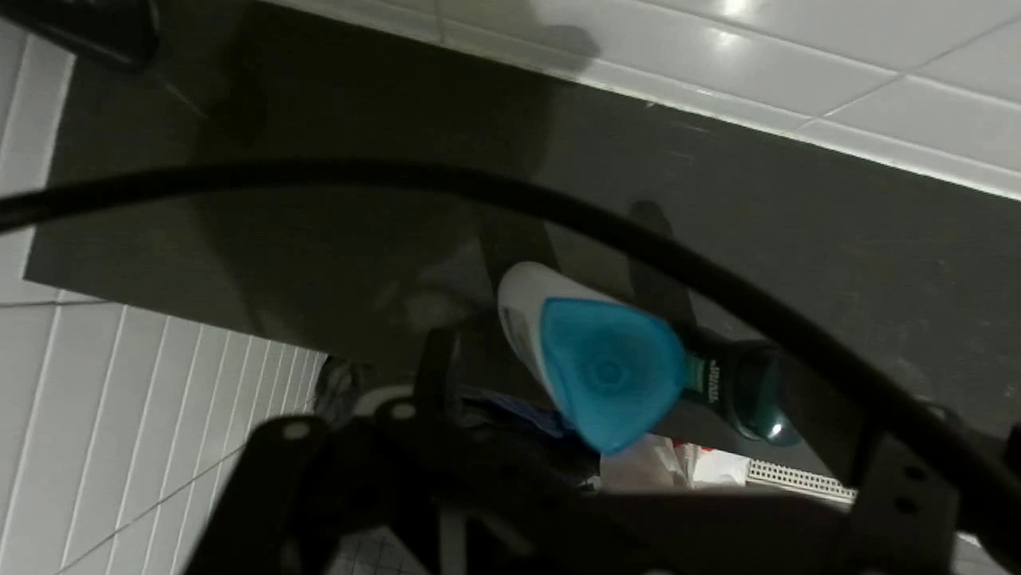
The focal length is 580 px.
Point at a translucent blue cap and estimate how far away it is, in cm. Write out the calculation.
Pixel: (611, 346)
Endpoints: (606, 454), (615, 304)
Apparent size = sqrt((615 - 606)^2 + (454 - 304)^2) = 150 px
Physical size ≈ 4.4 cm
Distance from the camera = focal length * physical size / apparent size = 580 * 4.4 / 150 = 17.0 cm
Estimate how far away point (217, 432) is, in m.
0.76
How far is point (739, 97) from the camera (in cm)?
34.3
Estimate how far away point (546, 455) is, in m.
1.33
